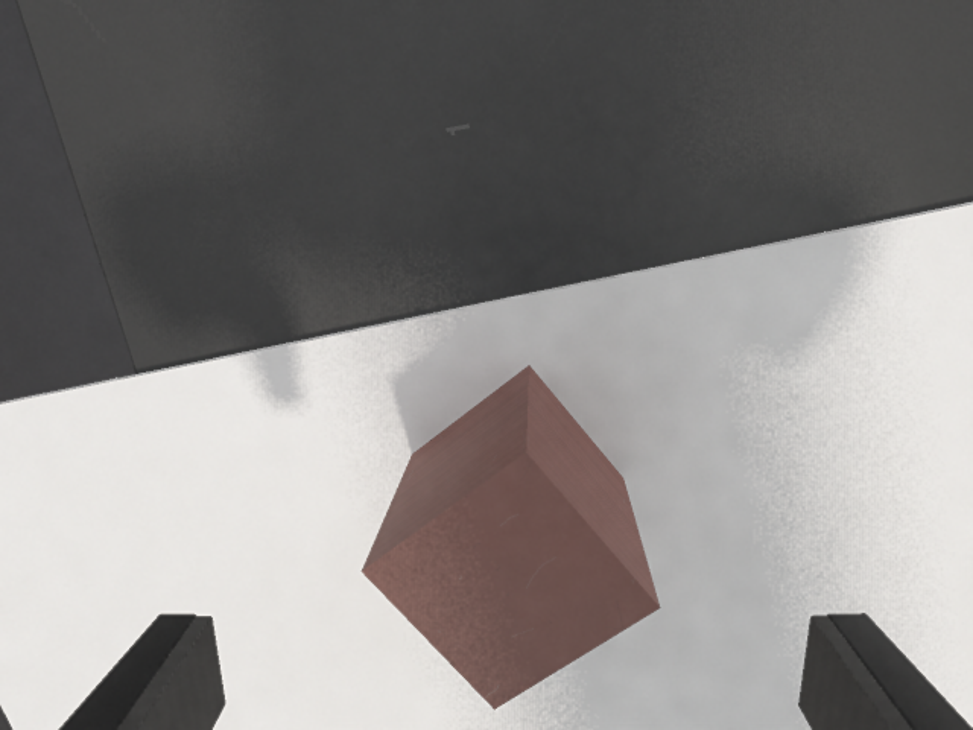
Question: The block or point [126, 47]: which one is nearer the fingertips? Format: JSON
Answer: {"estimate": "block"}

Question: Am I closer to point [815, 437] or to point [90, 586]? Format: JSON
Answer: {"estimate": "point [815, 437]"}

